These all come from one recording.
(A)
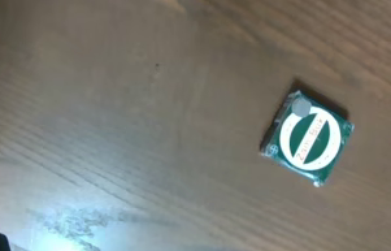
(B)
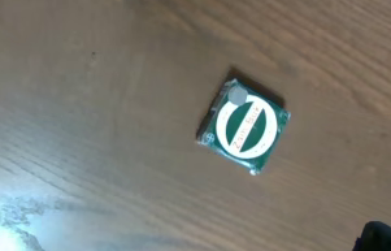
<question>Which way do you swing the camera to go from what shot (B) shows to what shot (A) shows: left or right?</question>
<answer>left</answer>
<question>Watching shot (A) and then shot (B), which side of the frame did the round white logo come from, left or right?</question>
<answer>right</answer>
